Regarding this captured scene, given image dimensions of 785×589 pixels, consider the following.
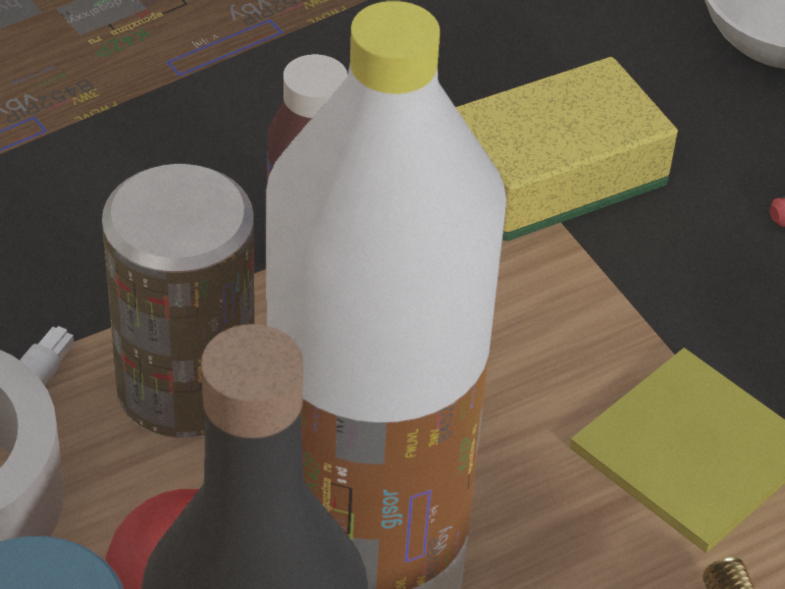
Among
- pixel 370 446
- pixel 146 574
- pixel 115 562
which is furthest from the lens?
pixel 115 562

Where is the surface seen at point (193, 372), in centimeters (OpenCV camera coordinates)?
(-9.0, 3.5, 93.7)

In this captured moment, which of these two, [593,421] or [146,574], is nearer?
[146,574]

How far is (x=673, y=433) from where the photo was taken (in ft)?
3.22

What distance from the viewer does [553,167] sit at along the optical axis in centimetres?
105.4

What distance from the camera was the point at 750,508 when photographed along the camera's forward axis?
95.4 centimetres

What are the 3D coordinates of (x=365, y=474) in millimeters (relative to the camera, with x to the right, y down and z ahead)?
(-11, 70, 812)

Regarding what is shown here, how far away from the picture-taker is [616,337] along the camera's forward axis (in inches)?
40.60

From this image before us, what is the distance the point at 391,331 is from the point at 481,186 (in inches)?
2.43

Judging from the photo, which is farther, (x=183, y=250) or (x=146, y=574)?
(x=183, y=250)

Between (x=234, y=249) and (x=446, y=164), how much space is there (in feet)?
0.64

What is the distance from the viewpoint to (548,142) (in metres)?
1.07

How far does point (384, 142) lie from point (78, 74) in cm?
190.1

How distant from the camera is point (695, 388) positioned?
1001 millimetres

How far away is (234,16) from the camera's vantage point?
2.65 meters

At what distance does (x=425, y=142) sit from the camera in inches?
28.27

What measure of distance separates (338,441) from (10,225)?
33.2 centimetres

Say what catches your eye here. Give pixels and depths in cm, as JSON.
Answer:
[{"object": "sponge", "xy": [572, 144], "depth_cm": 106.6}, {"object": "tile", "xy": [689, 449], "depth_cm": 97.6}]
